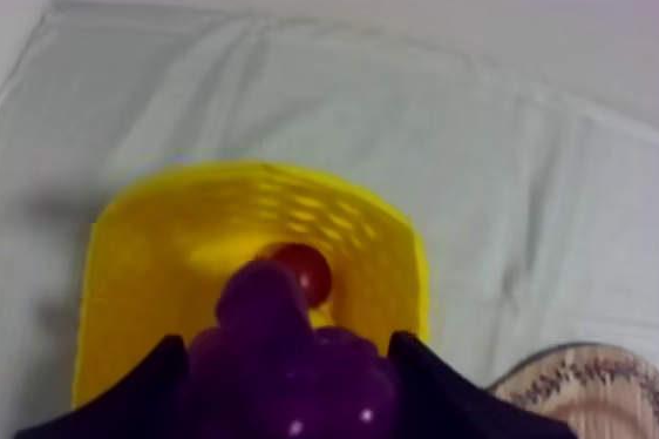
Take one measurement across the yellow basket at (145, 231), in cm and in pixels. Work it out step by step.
Physical size: about 19.5 cm
Edges: (83, 294), (420, 236)
Apparent size = sqrt((420 - 83)^2 + (294 - 236)^2) = 342 px
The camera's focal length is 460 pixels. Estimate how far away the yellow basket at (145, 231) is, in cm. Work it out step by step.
Distance = focal length * physical size / apparent size = 460 * 19.5 / 342 = 26.2 cm
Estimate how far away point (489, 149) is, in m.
0.392
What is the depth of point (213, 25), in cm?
42.4
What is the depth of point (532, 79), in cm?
41.6
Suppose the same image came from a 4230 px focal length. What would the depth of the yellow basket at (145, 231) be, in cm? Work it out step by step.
Distance = focal length * physical size / apparent size = 4230 * 19.5 / 342 = 241.2 cm
